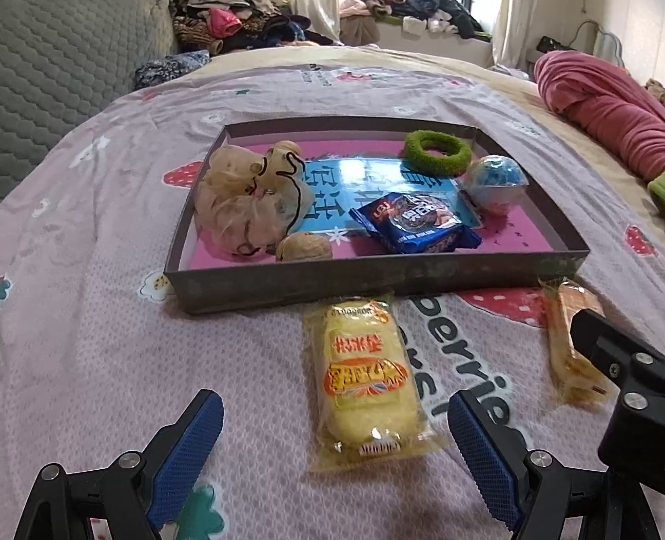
distance the gauzy beige pouch @ (x=240, y=197) and the crinkly blue biscuit pack @ (x=414, y=222)
A) 12.0 centimeters
B) 26.2 centimeters
C) 17.7 centimeters
Answer: A
distance the yellow cake @ (x=368, y=386) and the shallow grey cardboard tray @ (x=373, y=276)
A) 2.8 centimeters
B) 7.4 centimeters
C) 4.5 centimeters
D) 1.7 centimeters
Answer: B
distance the surface at (x=116, y=451) and the surface at (x=126, y=126)
A) 26.8 centimeters
B) 52.8 centimeters
C) 103.8 centimeters
Answer: B
distance the surface at (x=411, y=147) and the surface at (x=256, y=330)
A) 23.9 centimeters
B) 45.2 centimeters
Answer: A
distance the surface at (x=279, y=347) and the surface at (x=234, y=358)
A) 5.4 centimeters
B) 2.6 centimeters
Answer: B
Is the yellow cake @ (x=368, y=386) nearer to the camera than the gauzy beige pouch @ (x=240, y=197), or the other way round?
A) the gauzy beige pouch
B) the yellow cake
Answer: B
I'd like the distance from the camera to the crinkly blue biscuit pack @ (x=414, y=222).
A) 10.0 centimeters
B) 20.1 centimeters
Answer: B
Quick one: the surface at (x=126, y=126) nearer the lens than the surface at (x=279, y=347)?
A) No
B) Yes
Answer: A
